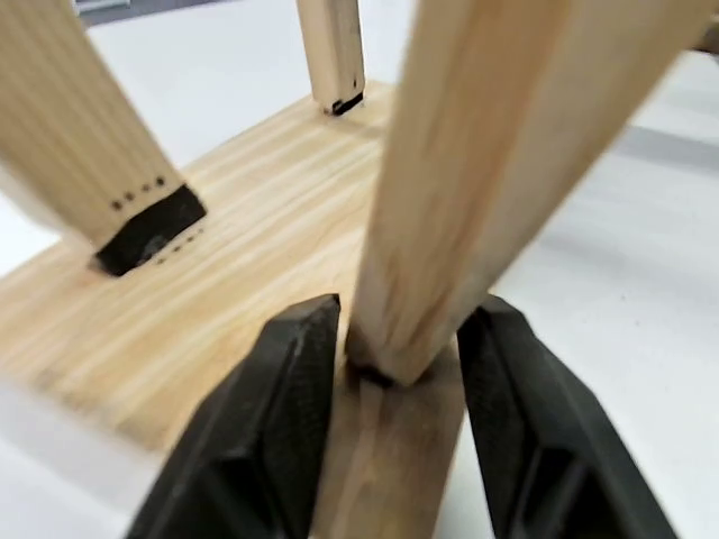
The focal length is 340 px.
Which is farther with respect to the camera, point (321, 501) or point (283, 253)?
point (283, 253)

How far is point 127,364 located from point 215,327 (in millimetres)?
25

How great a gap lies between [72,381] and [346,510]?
87 mm

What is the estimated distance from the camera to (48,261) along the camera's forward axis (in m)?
0.13

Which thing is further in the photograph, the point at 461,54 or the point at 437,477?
the point at 437,477

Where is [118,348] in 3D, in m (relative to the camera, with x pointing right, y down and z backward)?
(-0.079, 0.019, -0.103)

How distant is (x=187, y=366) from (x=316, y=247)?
0.06 m

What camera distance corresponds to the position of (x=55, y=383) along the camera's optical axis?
3.83 inches

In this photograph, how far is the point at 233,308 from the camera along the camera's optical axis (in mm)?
113

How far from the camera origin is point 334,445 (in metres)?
0.08

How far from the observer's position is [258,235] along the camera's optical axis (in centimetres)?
13.9

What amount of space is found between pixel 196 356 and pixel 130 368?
0.02 metres

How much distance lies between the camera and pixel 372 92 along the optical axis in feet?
0.73

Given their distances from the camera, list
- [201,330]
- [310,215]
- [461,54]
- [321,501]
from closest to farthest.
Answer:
1. [461,54]
2. [321,501]
3. [201,330]
4. [310,215]

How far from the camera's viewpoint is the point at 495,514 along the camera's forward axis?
0.07 metres

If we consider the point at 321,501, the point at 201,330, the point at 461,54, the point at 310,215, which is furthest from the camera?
the point at 310,215

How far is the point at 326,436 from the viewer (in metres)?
0.08

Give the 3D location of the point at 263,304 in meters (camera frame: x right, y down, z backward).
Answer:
(-0.039, 0.006, -0.112)

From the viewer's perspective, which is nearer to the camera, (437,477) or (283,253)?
(437,477)

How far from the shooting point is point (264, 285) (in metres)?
0.12

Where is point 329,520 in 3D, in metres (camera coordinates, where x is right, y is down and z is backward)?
(-0.011, 0.051, -0.074)

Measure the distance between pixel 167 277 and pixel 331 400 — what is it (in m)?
0.08
